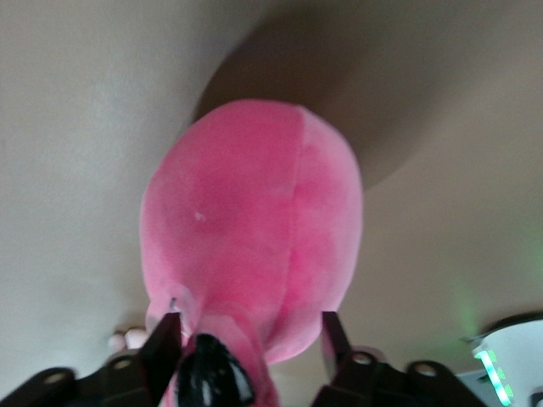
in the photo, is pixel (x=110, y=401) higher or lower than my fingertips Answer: lower
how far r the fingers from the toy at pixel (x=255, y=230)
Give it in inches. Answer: 2.0
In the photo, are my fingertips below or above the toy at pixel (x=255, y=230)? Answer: below
